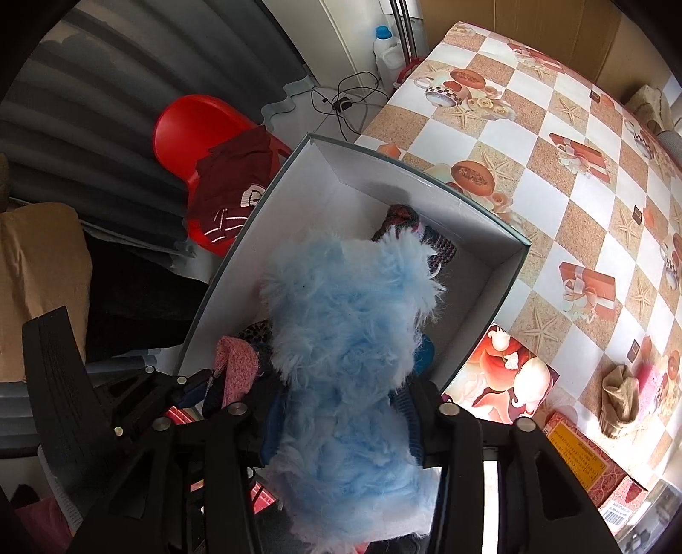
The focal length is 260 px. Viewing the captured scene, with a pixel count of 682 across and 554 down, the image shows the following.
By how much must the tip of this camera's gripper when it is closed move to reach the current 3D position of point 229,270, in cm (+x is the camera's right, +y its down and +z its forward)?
(-10.4, -5.5, 9.2)

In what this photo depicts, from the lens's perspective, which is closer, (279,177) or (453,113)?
(279,177)

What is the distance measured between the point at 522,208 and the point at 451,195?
13.4 centimetres

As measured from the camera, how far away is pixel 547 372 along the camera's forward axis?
158mm

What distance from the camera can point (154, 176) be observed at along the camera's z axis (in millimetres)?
685

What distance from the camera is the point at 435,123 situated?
0.860 ft

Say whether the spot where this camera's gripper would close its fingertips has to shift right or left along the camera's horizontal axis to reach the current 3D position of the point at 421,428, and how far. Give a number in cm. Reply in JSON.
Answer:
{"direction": "right", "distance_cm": 2.4}

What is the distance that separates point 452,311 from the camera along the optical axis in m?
0.244

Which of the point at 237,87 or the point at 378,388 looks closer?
the point at 378,388

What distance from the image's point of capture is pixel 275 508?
0.897 ft

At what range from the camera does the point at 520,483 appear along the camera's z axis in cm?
4.4

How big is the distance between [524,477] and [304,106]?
4.311ft

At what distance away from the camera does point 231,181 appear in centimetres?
65.1

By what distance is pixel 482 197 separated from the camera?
0.799ft

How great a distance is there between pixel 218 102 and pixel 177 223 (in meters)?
0.572

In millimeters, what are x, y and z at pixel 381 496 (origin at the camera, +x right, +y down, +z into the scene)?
(15, 84, 83)

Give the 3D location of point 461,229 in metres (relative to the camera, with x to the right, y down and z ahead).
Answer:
(0.102, -0.053, 0.208)

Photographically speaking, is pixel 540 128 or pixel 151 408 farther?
pixel 540 128

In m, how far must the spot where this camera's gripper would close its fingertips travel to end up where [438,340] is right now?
0.149

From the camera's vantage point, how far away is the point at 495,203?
238 millimetres

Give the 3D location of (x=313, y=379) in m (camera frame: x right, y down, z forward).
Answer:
(-0.012, 0.033, 0.095)

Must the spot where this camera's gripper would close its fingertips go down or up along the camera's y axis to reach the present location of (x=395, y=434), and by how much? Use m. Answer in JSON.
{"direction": "down", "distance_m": 0.019}

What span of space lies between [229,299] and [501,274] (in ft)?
0.821

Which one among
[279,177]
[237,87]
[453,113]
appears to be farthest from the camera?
[237,87]

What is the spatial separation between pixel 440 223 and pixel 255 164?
59.3 centimetres

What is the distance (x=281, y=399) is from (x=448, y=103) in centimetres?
36.5

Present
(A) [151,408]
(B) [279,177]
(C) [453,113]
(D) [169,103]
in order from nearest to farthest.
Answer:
(A) [151,408] < (B) [279,177] < (C) [453,113] < (D) [169,103]
